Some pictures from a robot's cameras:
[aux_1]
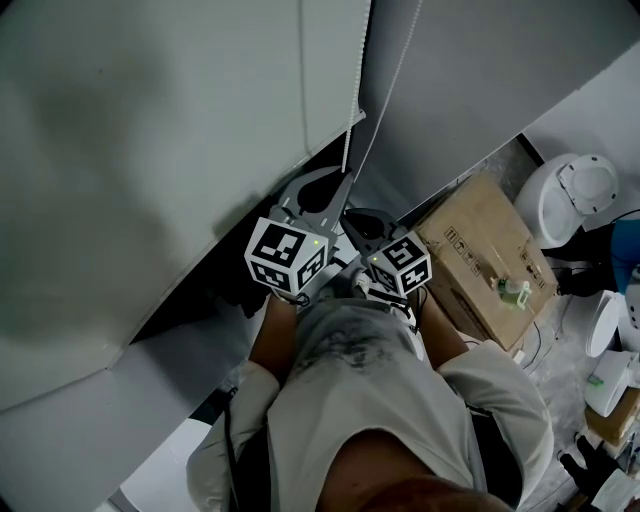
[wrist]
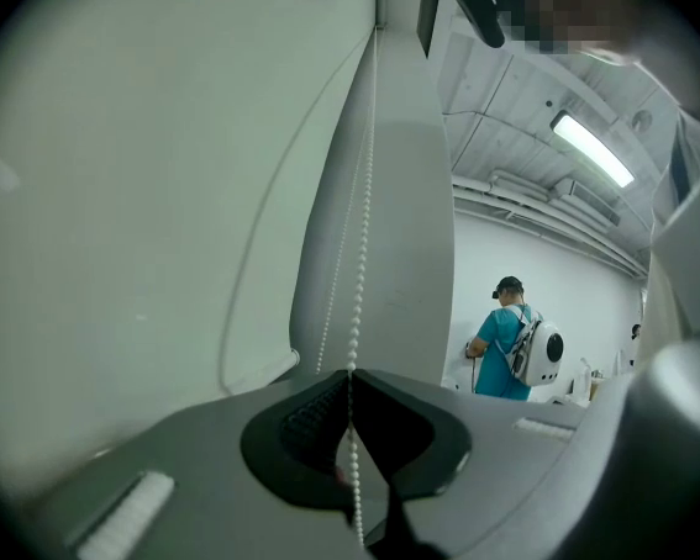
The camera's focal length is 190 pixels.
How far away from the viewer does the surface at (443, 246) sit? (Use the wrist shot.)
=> 24.3 cm
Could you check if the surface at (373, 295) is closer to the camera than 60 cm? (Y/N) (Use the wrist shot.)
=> Y
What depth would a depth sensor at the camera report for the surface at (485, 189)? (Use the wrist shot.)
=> 146.1 cm
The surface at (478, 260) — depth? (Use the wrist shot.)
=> 188.7 cm
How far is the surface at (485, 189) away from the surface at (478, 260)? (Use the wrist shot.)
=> 80.2 cm
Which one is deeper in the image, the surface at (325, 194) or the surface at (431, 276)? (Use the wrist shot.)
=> The surface at (325, 194)
